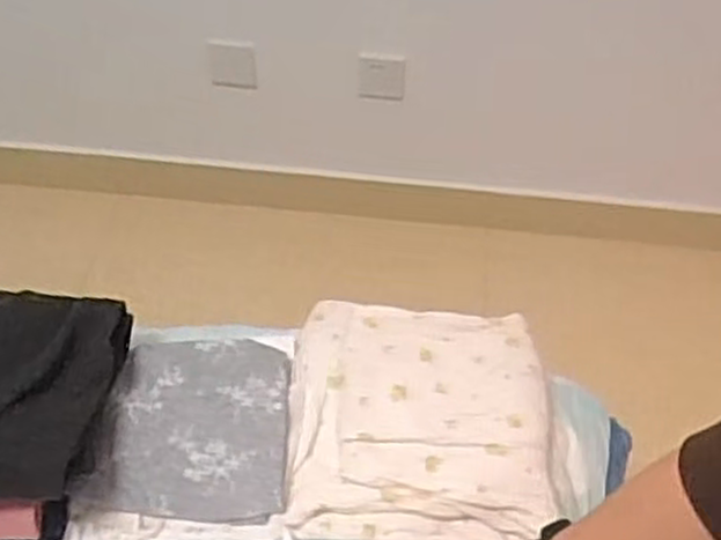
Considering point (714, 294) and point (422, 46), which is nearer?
point (422, 46)

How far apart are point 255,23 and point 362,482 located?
3.338 ft

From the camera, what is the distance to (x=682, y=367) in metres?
1.901

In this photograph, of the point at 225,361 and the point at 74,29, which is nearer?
the point at 225,361

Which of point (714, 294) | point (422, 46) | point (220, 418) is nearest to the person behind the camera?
point (220, 418)

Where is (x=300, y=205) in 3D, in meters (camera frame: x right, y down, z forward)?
(-0.124, -0.134, 1.897)

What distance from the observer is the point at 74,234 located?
6.407 ft

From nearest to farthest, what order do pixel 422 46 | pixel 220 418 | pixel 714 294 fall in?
1. pixel 220 418
2. pixel 422 46
3. pixel 714 294

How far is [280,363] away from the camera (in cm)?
93.8

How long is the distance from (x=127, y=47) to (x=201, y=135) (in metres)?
0.219

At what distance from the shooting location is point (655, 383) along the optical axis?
1.919m

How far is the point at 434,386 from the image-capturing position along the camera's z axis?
921 mm

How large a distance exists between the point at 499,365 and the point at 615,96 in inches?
32.11

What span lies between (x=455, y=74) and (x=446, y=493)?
0.969m

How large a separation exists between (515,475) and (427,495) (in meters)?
0.087

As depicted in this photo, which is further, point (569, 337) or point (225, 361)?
point (569, 337)

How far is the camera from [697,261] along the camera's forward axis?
1.810 meters

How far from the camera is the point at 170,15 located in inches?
64.84

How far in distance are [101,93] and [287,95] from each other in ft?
1.214

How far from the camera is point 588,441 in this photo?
37.43 inches

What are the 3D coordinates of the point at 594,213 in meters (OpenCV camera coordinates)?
(0.466, -0.112, 1.797)

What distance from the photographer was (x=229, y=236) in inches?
76.44

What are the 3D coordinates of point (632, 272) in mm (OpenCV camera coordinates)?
(559, 5, 1849)
